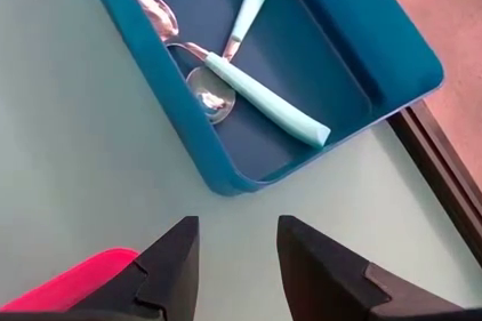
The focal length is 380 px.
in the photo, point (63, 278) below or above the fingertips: below
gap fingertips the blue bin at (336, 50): 277 mm
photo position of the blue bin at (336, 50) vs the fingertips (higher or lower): higher
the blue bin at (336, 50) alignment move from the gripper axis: 100 mm to the right and 46 mm up
